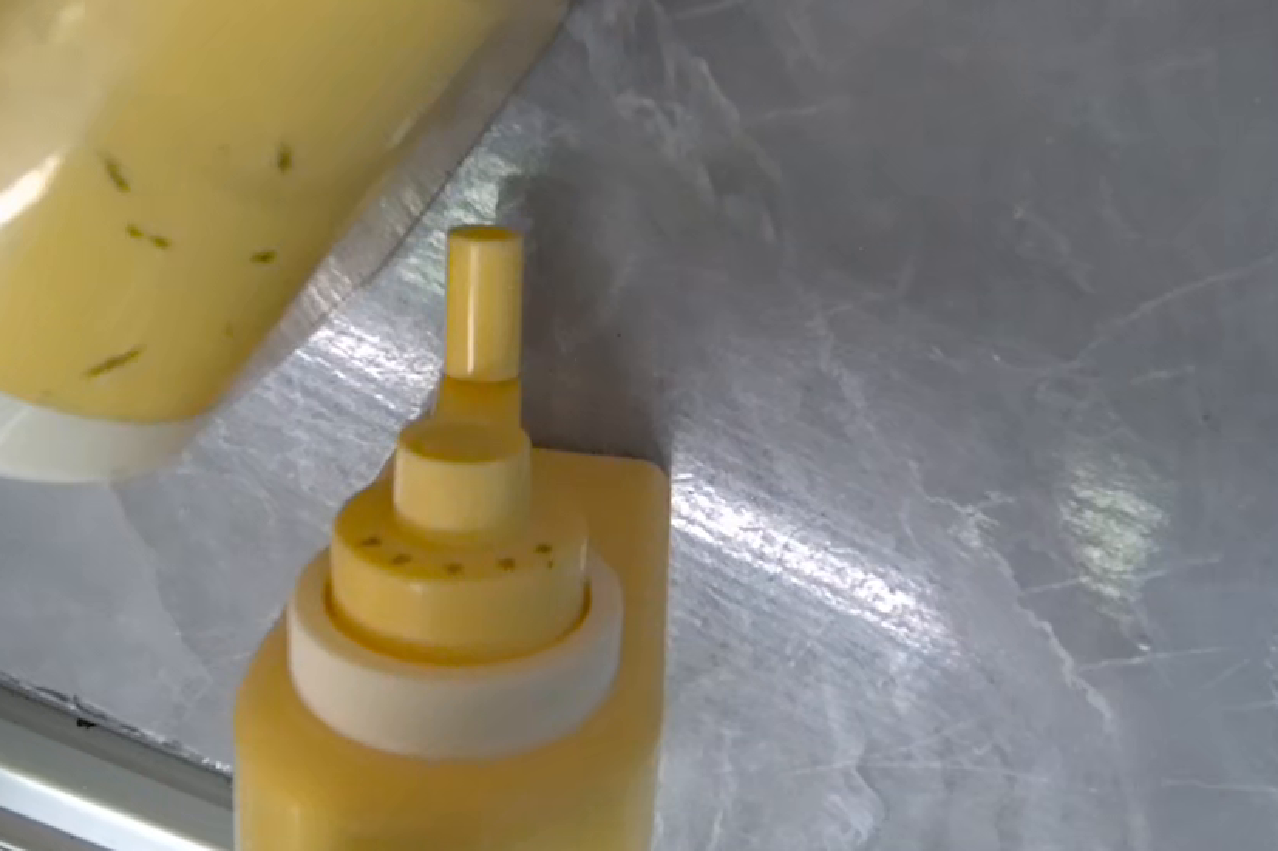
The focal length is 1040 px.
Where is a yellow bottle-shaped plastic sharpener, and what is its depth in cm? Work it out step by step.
Location: (453, 691)
Endpoints: (236, 730), (652, 768)
Size in the image = √((652 − 236)² + (768 − 730)²) = 418 px
True size ≈ 4.2 cm
Distance from the camera = focal length × true size / size in the image = 1040 × 4.2 / 418 = 10.4 cm
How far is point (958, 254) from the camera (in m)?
0.16
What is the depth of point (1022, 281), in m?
0.16
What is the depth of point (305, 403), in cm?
17.5
